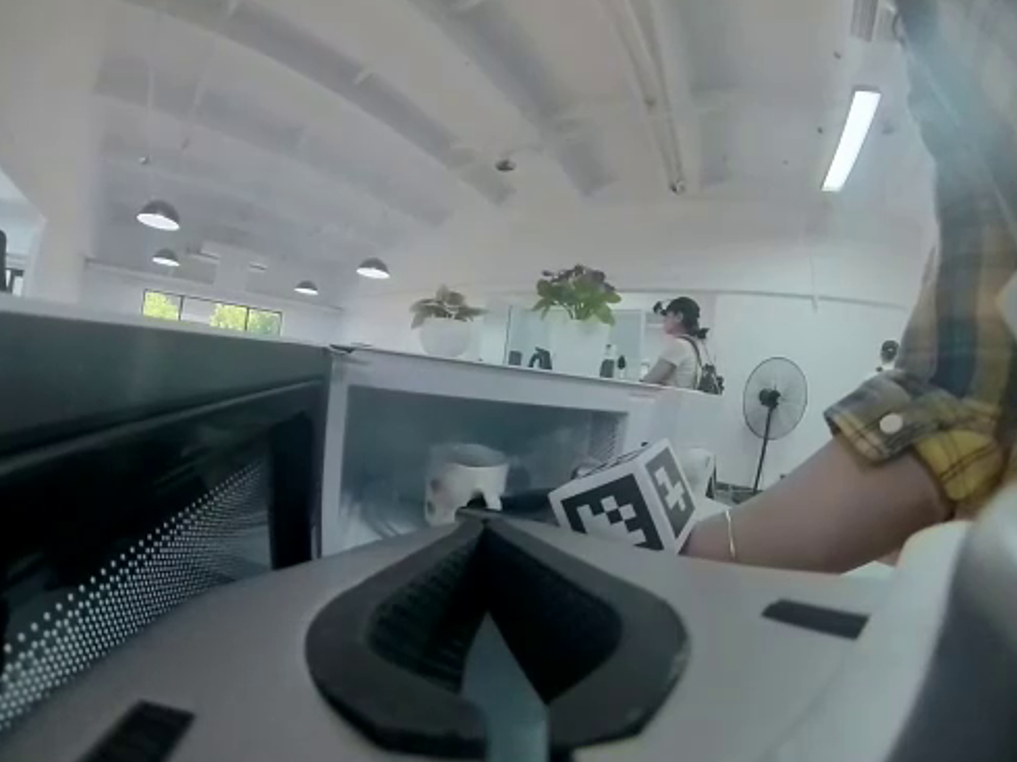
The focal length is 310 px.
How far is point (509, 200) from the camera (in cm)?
469.0
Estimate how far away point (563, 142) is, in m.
3.07
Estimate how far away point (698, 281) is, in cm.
314.1
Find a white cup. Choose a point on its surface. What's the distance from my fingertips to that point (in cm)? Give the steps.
Where the fingertips would meet: at (499, 500), depth ≈ 11.0 cm
White cup: at (463, 472), depth ≈ 32.1 cm
Forward = object depth - fingertip depth = 32.1 - 11.0 = 21.1 cm
Right of the fingertips ≈ -2.3 cm
Down from the fingertips ≈ 6.9 cm
Distance = sqrt(forward^2 + right^2 + down^2) = sqrt(21.1^2 + (-2.3)^2 + 6.9^2) = 22.3 cm
